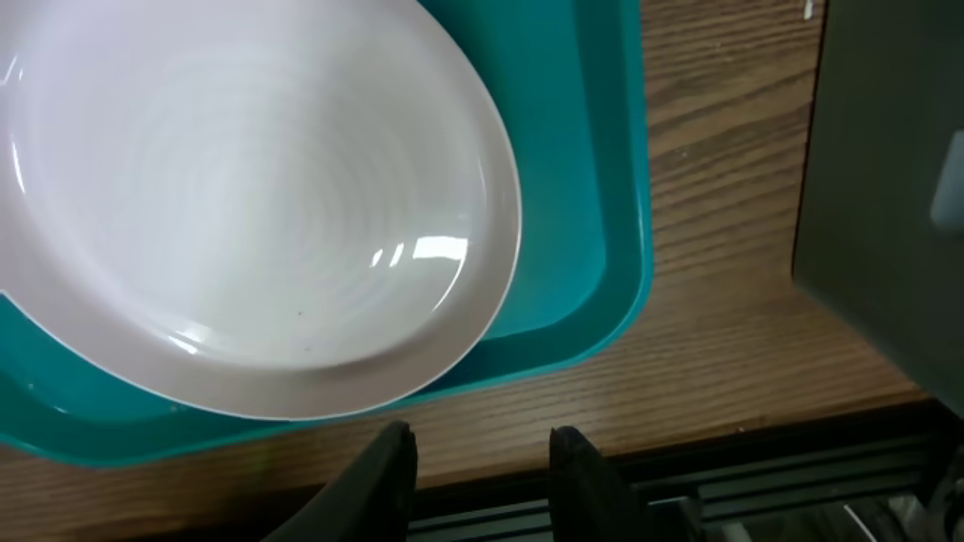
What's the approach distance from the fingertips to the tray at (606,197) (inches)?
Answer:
4.3
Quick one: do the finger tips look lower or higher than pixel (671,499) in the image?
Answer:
higher
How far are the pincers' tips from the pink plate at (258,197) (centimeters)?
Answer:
12.9
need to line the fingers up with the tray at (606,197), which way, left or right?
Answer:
right
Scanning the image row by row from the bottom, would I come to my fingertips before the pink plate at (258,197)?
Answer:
yes
